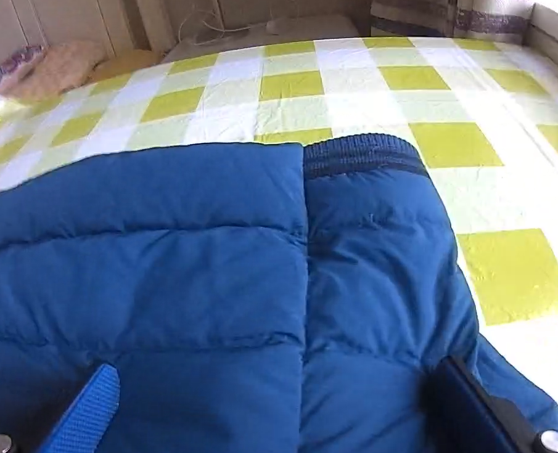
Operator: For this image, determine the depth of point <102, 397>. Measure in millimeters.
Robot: 90 millimeters, roughly.
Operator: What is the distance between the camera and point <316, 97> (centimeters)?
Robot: About 30.3 centimeters.
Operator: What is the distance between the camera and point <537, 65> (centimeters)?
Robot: 32.8 centimeters.
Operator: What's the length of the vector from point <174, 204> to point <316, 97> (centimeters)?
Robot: Approximately 20.4 centimeters.
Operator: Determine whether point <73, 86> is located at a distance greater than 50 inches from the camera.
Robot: Nope.
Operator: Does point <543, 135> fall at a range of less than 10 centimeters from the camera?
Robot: Nope.
